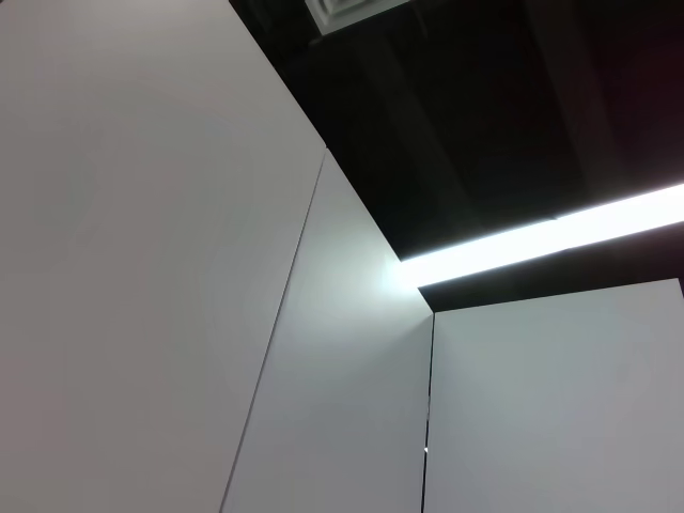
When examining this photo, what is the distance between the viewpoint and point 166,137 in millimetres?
595

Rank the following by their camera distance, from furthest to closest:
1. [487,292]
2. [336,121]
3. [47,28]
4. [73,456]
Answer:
1. [487,292]
2. [336,121]
3. [47,28]
4. [73,456]

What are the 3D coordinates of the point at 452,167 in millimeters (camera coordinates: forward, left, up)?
(2984, -538, 424)

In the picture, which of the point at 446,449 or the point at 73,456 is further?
the point at 446,449

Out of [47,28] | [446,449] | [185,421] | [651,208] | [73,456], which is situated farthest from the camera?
[651,208]

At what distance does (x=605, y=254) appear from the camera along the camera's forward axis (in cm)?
299.8

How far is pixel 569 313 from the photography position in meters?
1.060

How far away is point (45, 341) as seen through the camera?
1.434 feet

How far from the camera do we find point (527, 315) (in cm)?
110.4

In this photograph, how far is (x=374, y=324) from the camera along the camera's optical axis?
95.8 cm

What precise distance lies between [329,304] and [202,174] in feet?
0.892

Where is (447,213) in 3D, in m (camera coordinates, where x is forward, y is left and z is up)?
(3.277, -0.565, 0.234)

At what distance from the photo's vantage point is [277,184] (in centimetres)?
77.0

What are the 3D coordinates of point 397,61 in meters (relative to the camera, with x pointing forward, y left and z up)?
(2.594, -0.246, 0.787)

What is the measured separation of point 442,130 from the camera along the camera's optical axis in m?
2.817

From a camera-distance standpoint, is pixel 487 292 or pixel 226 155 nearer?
pixel 226 155

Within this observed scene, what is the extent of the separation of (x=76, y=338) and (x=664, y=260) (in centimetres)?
294.0

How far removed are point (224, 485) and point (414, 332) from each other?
1.920ft

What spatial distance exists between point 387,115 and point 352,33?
0.418 meters

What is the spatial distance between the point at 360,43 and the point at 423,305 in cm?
167.8

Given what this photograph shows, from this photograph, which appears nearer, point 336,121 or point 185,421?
point 185,421

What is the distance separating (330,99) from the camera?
287.7 centimetres

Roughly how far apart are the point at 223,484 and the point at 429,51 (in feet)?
7.302
